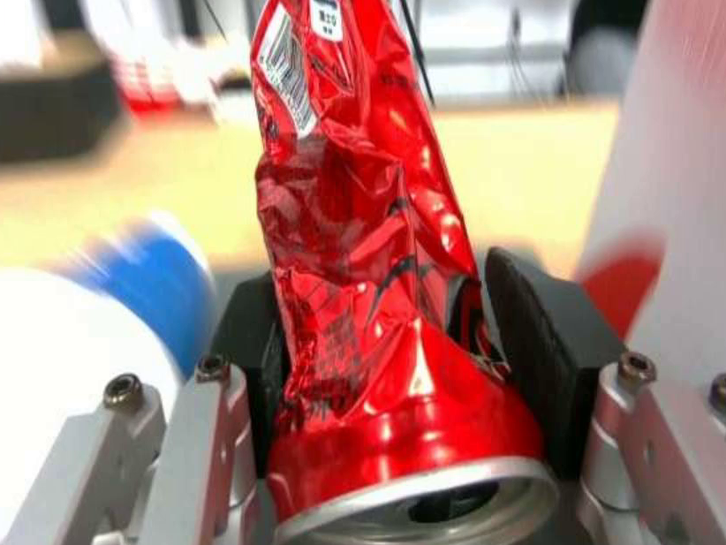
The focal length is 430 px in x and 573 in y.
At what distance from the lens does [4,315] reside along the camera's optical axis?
12.0cm

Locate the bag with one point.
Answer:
(718, 119)

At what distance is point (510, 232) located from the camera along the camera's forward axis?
0.24 meters

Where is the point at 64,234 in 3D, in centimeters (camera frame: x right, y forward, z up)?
(-17.3, 24.6, 1.6)

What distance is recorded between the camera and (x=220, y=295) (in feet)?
0.70

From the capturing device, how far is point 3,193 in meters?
0.27

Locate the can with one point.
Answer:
(355,234)

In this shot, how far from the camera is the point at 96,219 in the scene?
0.25m

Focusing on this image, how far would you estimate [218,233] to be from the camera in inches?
9.56

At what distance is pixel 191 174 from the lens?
0.28 metres

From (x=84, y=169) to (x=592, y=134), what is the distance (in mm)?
359

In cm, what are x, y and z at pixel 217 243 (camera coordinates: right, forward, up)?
(-8.1, 23.7, 1.2)

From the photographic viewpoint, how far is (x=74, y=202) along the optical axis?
26.4cm
